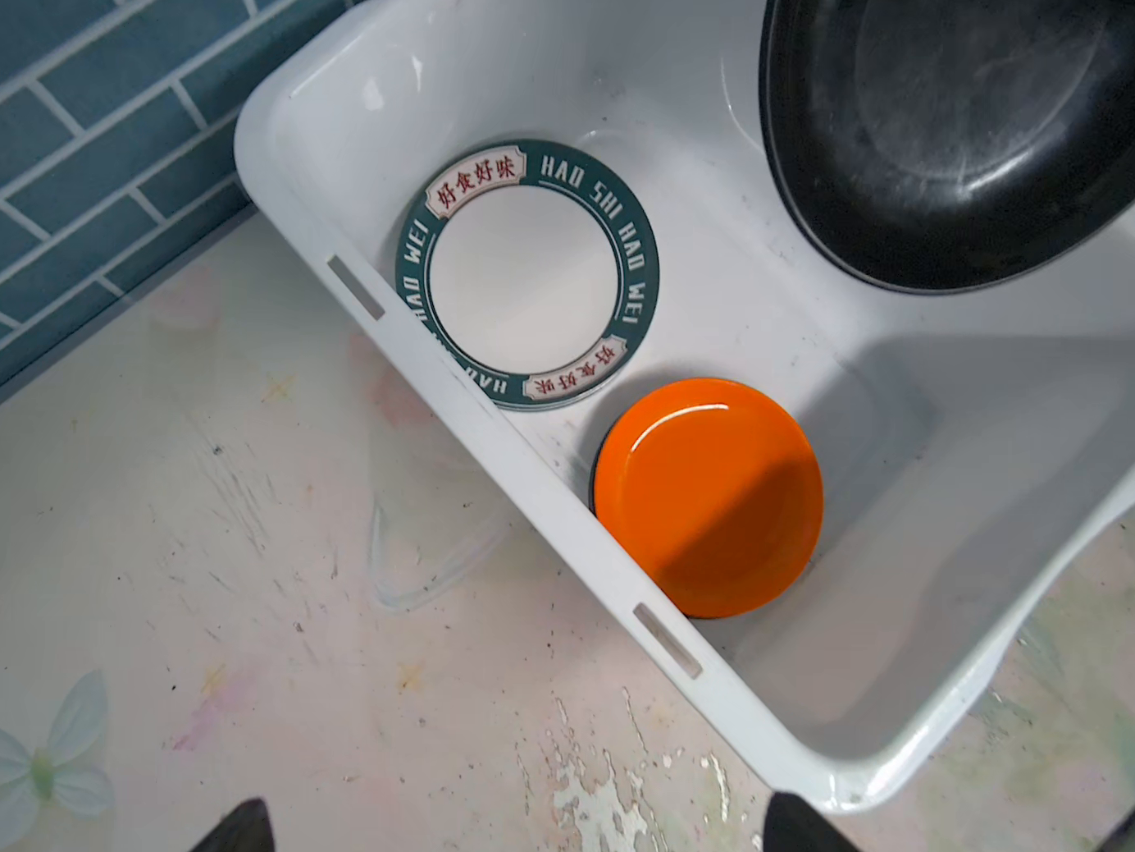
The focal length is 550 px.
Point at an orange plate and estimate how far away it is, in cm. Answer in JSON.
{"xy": [708, 495], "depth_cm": 38.2}
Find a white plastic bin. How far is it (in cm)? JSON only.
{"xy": [997, 413], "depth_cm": 35.1}
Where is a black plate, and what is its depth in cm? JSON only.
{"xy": [981, 102], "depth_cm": 17.7}
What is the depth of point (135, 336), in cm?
40.9
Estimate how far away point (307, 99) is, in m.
0.279
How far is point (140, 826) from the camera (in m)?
0.368
